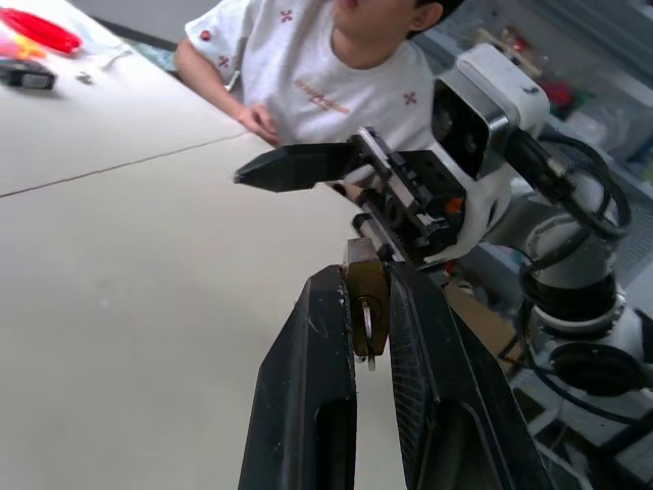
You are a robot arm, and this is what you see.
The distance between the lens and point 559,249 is 0.27 m.
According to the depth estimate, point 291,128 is 0.79 m from the camera.
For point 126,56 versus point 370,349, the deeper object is point 126,56.
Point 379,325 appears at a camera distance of 0.09 m.
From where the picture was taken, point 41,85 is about 0.40 m away.
